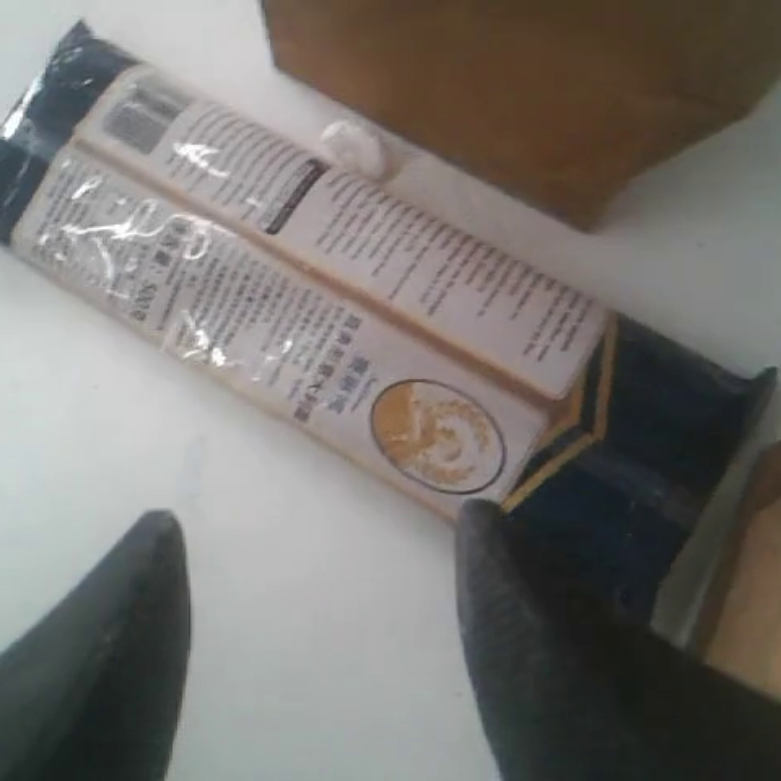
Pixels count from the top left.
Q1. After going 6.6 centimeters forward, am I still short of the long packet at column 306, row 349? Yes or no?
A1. yes

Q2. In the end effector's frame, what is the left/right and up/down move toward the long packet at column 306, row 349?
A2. right: 0.1 centimeters, down: 2.0 centimeters

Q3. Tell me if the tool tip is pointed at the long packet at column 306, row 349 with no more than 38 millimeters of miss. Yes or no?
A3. yes

